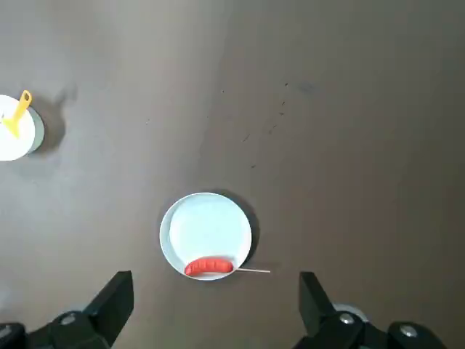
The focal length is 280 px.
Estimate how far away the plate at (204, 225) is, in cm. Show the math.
Real size ≈ 18.3 cm
Edge pixels: (160, 236), (251, 236)
Size in pixels = 251 − 160 = 91 px
Depth = focal length × real size ÷ size in pixels = 280 × 18.3 ÷ 91 = 56.3 cm
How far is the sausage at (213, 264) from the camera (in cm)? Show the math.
Real size ≈ 9.3 cm
Edge pixels: (185, 267), (232, 263)
Size in pixels = √((232 − 185)² + (267 − 263)²) = 47 px
Depth = focal length × real size ÷ size in pixels = 280 × 9.3 ÷ 47 = 55.4 cm
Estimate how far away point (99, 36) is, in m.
0.529
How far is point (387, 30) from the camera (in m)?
0.523
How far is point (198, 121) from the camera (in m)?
0.549
